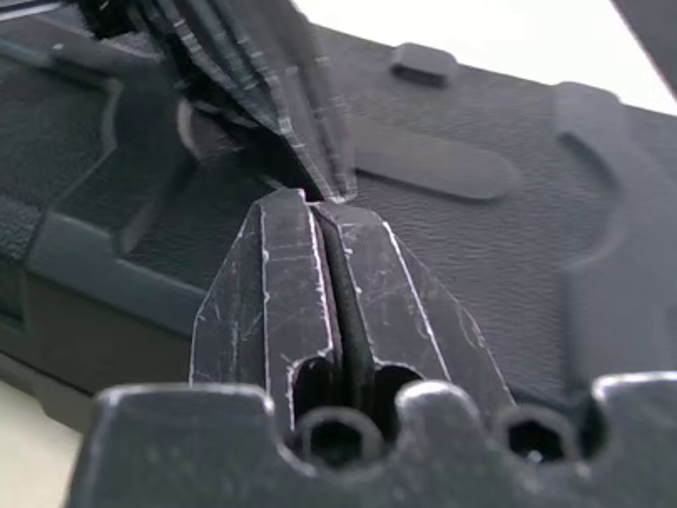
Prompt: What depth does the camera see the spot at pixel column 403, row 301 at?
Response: 7 centimeters

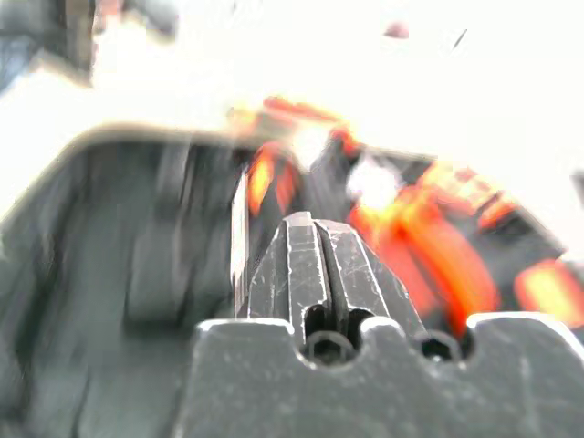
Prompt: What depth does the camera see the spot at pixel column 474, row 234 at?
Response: 20 centimeters

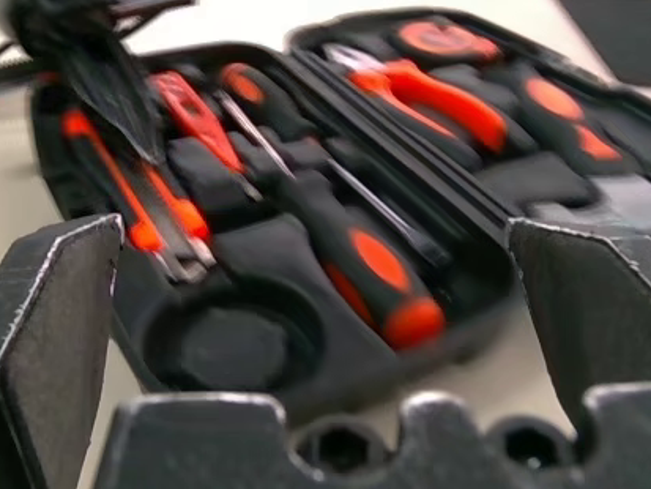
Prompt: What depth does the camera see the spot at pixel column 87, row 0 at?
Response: 27 centimeters

